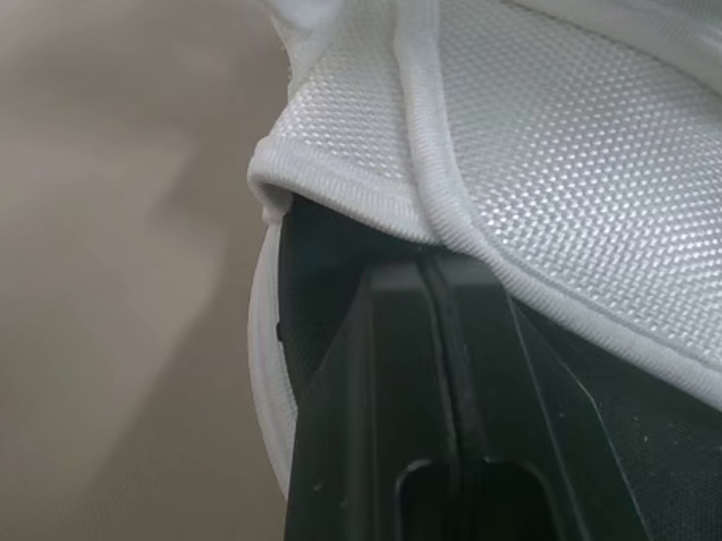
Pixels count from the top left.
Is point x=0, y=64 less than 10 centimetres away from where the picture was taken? nope
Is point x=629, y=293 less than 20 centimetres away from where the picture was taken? yep
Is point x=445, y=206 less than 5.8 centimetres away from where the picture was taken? nope
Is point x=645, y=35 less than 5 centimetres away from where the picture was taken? nope
